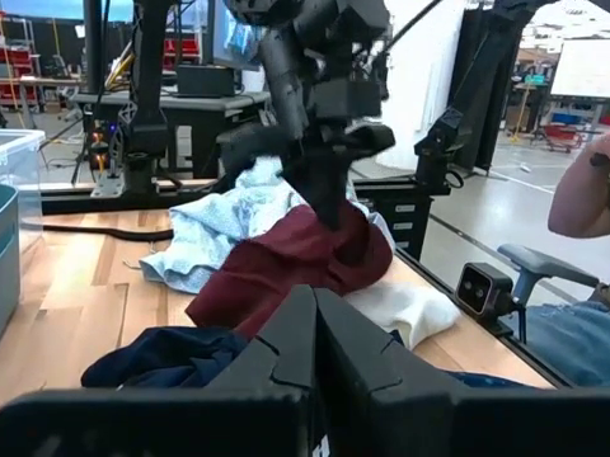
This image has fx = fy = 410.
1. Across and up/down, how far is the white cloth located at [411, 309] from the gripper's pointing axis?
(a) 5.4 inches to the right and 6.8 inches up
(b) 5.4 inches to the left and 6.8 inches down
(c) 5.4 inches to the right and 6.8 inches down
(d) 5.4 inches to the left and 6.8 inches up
(c) 5.4 inches to the right and 6.8 inches down
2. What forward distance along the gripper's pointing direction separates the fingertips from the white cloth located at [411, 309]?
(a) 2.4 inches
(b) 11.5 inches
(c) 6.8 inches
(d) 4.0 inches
(b) 11.5 inches
